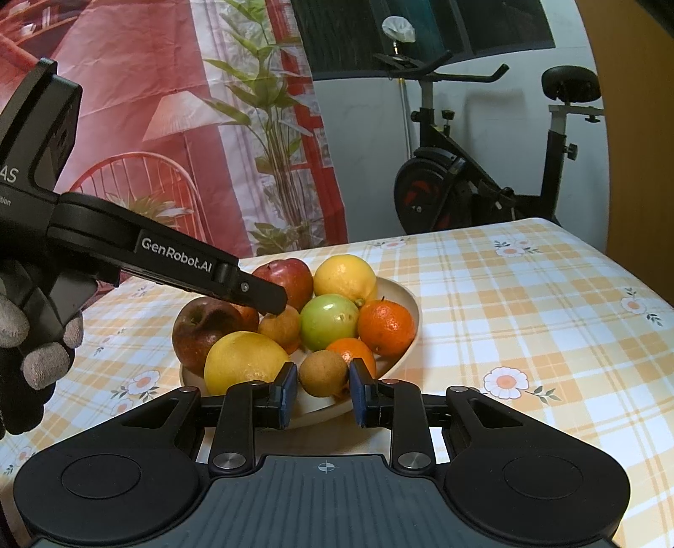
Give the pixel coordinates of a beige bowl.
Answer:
(407, 297)

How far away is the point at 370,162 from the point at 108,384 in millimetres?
1501

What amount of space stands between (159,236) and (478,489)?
0.123 metres

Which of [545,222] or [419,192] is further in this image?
[419,192]

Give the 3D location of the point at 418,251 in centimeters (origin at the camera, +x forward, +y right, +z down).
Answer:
(40.2, 12.5, -5.8)

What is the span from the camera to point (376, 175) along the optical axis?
150.2 cm

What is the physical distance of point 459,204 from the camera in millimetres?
1140

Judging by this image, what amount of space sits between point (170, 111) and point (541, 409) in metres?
0.939

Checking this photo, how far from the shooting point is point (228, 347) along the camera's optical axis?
0.181 meters

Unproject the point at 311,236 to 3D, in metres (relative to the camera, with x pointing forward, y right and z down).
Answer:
(1.058, -0.039, -0.202)

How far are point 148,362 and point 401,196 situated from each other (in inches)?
54.19

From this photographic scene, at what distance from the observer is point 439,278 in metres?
0.318

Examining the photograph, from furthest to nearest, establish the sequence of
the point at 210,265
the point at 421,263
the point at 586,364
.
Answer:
the point at 421,263 → the point at 586,364 → the point at 210,265

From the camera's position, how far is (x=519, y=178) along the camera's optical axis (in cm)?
108.1

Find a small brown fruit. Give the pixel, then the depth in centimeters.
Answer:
(281, 327), 21.6 centimeters

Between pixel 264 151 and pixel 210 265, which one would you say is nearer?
pixel 210 265

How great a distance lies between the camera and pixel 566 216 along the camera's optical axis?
94.7 cm

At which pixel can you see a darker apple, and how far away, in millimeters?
(202,327), 214 millimeters

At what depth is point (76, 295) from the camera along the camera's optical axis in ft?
0.381

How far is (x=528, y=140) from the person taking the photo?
37.81 inches
